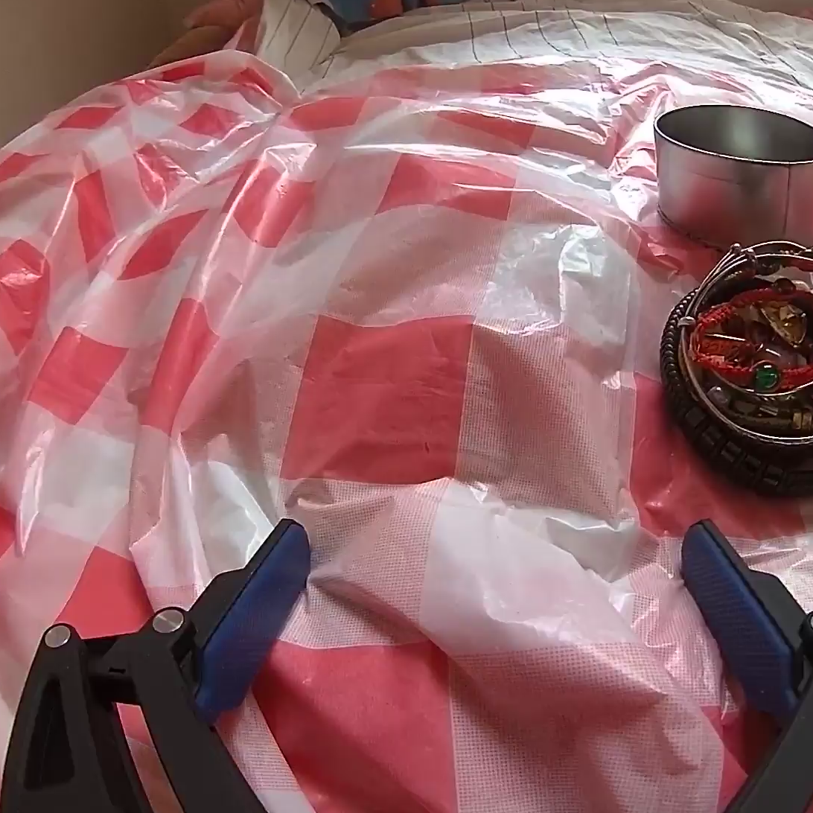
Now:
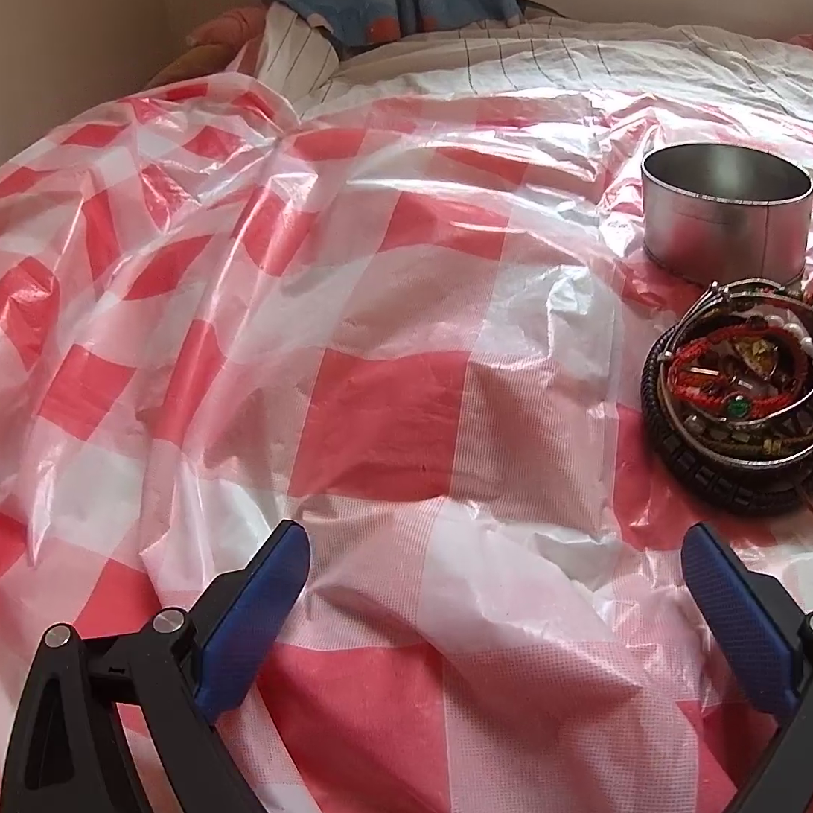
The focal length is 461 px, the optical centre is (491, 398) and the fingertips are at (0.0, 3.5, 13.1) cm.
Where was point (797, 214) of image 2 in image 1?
out of view
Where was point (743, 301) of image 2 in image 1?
[768, 262]
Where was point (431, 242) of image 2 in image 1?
[432, 202]
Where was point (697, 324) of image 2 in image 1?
[719, 288]
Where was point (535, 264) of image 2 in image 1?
[544, 224]
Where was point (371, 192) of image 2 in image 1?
[369, 156]
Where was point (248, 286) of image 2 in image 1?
[241, 260]
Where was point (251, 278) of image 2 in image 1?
[244, 252]
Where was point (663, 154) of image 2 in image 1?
[677, 114]
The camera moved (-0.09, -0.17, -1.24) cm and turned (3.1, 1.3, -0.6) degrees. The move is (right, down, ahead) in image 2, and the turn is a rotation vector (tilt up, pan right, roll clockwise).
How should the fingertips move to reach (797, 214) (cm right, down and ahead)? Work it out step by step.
Same point in image 1: out of view, so can't triangulate
Depth ≈ 17.4 cm
Right of the camera ≈ 14.8 cm
Down from the camera ≈ -8.9 cm
Offset = (right, down, depth) - fingertips = (14.8, -8.9, 17.4) - (0.0, 3.5, 13.1) = (14.8, -12.4, 4.3) cm
Between the fingers? no
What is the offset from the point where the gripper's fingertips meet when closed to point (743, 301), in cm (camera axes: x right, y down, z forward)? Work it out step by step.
Same point in image 1: (768, 262)
Lens distortion: too large to triangulate
Depth ≈ 14.9 cm
Right of the camera ≈ 9.3 cm
Down from the camera ≈ -3.6 cm
Offset = (right, down, depth) - fingertips = (9.3, -3.6, 14.9) - (0.0, 3.5, 13.1) = (9.3, -7.1, 1.8) cm
Between the fingers? no
